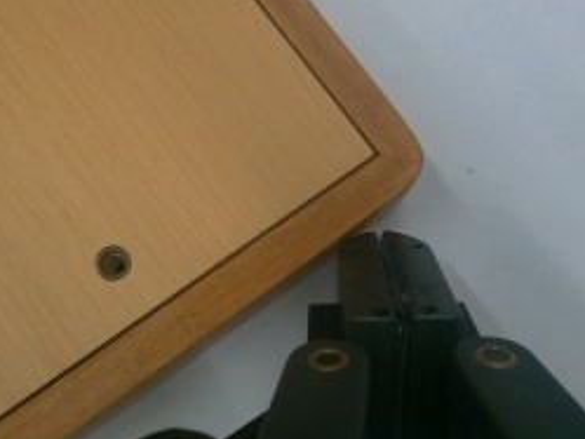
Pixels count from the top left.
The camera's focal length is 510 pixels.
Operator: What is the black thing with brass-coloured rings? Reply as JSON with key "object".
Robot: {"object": "gripper"}
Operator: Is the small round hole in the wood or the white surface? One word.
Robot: Wood
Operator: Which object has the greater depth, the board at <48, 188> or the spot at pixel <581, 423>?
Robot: The board at <48, 188>
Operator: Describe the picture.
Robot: A black gripper with closed jaws points at the rounded corner of a flat wooden panel with a darker border, against a plain whitish surface.
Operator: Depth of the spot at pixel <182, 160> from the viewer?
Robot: 0.101 metres
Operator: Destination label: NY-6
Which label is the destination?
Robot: It's NY-6
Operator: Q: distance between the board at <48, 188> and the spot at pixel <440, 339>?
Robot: 0.076 metres
